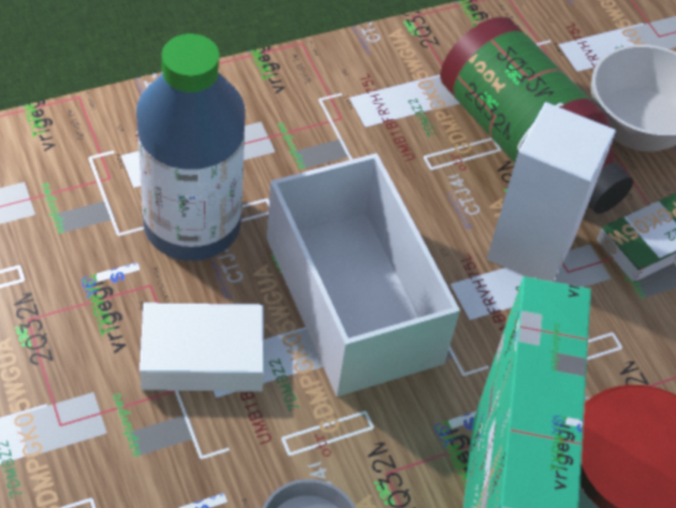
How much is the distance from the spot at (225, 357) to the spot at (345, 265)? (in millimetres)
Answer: 106
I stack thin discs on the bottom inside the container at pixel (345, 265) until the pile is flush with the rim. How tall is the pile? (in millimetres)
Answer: 53
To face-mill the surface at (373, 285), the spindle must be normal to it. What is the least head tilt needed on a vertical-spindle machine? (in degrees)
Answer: 0
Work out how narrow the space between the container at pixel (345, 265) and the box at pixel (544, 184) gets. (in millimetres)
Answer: 54
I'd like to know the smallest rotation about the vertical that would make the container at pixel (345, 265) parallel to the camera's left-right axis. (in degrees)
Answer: 68
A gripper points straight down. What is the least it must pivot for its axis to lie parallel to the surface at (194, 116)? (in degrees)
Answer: 31
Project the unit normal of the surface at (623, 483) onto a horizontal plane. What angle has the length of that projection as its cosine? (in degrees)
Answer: 90
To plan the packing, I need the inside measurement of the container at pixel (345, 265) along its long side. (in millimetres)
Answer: 110
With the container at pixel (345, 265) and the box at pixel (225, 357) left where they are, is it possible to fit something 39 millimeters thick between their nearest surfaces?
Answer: No.
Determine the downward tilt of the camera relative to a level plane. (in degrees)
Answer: 54
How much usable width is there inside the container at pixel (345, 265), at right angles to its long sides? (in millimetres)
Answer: 61
